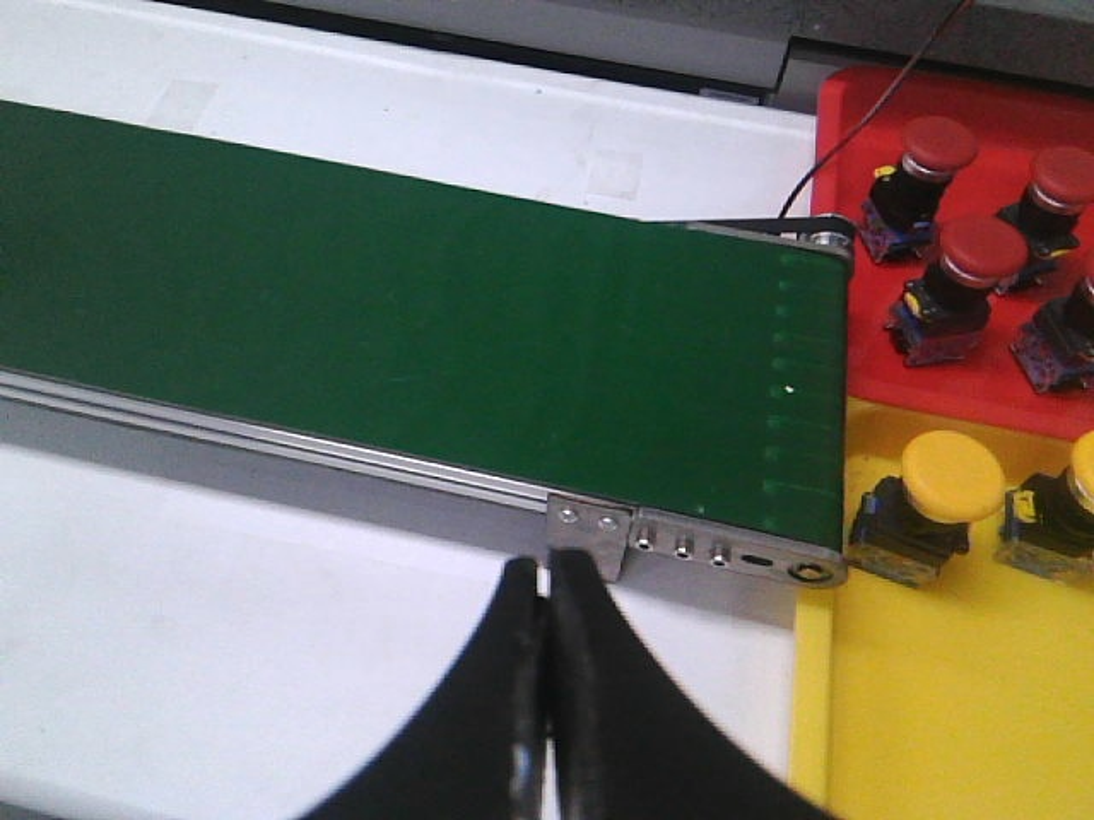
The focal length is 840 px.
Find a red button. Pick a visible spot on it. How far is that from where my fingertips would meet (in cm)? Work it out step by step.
Where the fingertips would meet: at (563, 621), depth ≈ 11.7 cm
Red button: at (941, 144), depth ≈ 42.2 cm
Forward = object depth - fingertip depth = 42.2 - 11.7 = 30.5 cm
Right of the fingertips ≈ 19.5 cm
Down from the fingertips ≈ -15.4 cm
Total distance = sqrt(forward^2 + right^2 + down^2) = sqrt(30.5^2 + 19.5^2 + (-15.4)^2) = 39.3 cm
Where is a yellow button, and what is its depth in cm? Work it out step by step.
Location: (954, 482)
Opposite edges: (903, 476), (1002, 476)
Apparent span = 1002 - 903 = 99 px
Physical span ≈ 3.6 cm
Depth = focal length * physical span / apparent span = 840 * 3.6 / 99 = 30.5 cm
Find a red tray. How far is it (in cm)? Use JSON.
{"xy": [985, 388], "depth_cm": 43.1}
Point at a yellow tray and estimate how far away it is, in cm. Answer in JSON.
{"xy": [944, 696], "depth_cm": 34.6}
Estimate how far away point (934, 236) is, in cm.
46.7
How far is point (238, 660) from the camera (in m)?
0.349
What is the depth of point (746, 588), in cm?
37.2
